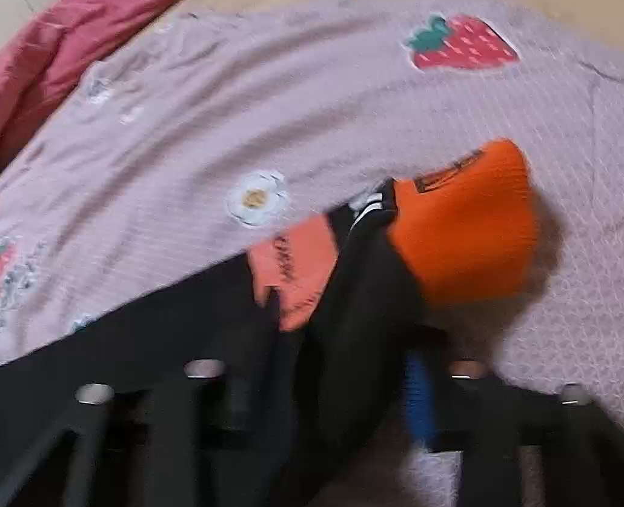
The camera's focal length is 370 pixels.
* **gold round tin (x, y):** no gold round tin in view
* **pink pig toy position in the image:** pink pig toy not visible
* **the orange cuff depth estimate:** 10 centimeters
